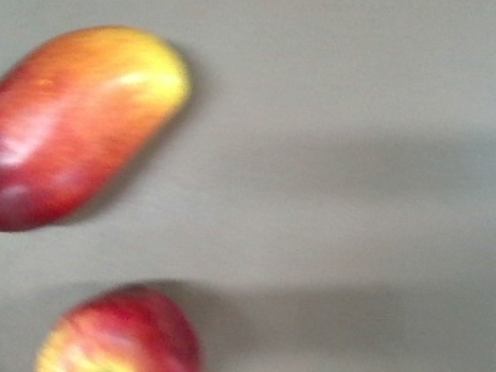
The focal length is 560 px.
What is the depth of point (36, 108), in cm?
22.9
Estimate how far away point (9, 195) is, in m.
0.24
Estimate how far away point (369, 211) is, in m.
0.29
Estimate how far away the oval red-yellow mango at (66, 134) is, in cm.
23.5
